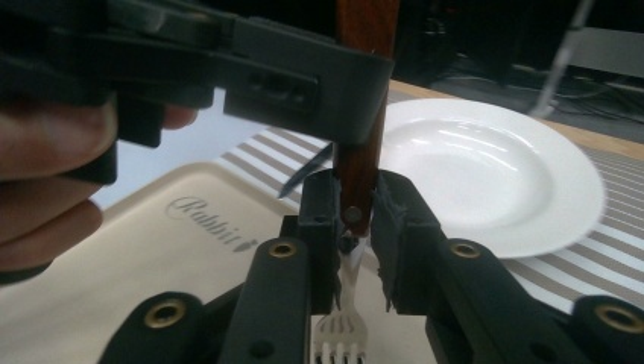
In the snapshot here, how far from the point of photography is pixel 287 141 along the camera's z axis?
0.381 meters

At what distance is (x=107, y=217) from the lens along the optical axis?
0.293m

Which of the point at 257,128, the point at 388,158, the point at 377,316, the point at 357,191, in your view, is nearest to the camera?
the point at 357,191

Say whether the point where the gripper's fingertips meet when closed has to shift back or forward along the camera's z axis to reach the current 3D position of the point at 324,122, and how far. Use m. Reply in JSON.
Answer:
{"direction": "back", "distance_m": 0.040}

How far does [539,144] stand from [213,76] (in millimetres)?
320

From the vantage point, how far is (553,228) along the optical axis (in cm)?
22.9

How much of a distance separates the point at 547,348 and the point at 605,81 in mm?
2213

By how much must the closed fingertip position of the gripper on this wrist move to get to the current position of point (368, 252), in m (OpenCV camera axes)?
(0.026, 0.046, 0.132)

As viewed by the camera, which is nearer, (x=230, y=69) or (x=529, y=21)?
(x=230, y=69)

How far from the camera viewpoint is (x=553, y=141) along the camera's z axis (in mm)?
299

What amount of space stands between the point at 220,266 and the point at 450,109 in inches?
10.93

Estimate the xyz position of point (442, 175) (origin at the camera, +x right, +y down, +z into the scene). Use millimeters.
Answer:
(115, -6, 312)

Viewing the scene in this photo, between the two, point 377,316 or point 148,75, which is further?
point 377,316

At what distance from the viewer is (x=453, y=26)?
178.8 centimetres

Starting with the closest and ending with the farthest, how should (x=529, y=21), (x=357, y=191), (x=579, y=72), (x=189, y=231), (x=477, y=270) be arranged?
1. (x=477, y=270)
2. (x=357, y=191)
3. (x=189, y=231)
4. (x=529, y=21)
5. (x=579, y=72)

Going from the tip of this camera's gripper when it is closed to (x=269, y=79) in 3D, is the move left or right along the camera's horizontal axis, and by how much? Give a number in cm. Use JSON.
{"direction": "left", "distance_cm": 2.1}

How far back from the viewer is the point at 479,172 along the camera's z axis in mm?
311

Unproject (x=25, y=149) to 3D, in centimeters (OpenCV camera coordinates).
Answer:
(-6.9, -0.8, 7.7)

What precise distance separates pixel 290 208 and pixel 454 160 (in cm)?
17.0

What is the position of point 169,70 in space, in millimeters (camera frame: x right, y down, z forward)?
(-33, -24, 72)

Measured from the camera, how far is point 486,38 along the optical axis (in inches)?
63.38

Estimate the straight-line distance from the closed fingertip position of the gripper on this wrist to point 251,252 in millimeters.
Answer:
170

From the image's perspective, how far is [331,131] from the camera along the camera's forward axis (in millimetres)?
73

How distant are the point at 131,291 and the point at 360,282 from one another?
16.8 centimetres

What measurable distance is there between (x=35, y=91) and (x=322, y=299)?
74 millimetres

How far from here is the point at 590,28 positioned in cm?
127.1
